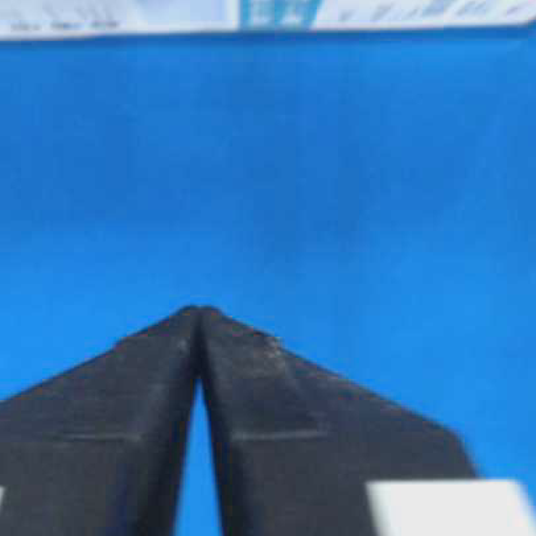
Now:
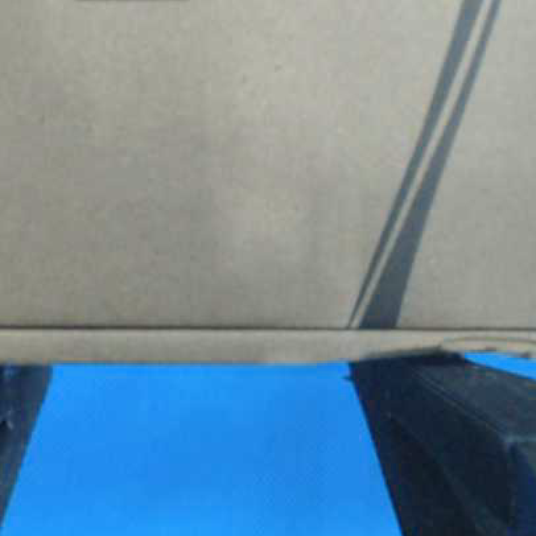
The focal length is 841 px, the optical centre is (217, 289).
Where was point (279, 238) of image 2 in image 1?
out of view
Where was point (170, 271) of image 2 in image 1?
out of view
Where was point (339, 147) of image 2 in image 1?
out of view
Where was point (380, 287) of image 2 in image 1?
out of view
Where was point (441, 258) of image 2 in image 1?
out of view
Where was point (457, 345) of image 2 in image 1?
out of view
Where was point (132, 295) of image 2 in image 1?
out of view
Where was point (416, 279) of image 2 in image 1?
out of view
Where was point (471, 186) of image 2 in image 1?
out of view
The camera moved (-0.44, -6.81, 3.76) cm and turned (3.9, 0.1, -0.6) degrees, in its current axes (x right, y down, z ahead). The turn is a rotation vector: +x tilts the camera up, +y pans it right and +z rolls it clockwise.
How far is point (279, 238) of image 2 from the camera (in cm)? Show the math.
Same point in image 1: out of view, so can't triangulate
Depth ≈ 12.8 cm
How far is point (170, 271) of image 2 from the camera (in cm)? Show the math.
Same point in image 1: out of view, so can't triangulate
Depth ≈ 12.8 cm
